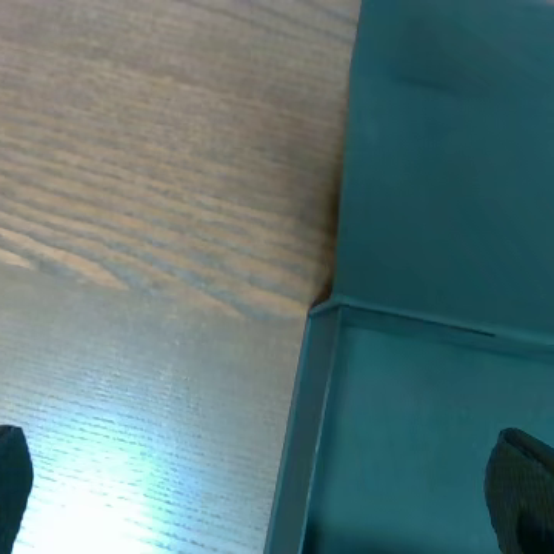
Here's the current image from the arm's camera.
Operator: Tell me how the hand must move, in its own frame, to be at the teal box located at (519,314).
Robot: 0.129 m right, then 0.050 m down, then 0.138 m forward
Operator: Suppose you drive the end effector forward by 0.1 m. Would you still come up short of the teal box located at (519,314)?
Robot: yes
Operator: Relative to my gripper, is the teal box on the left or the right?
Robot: right
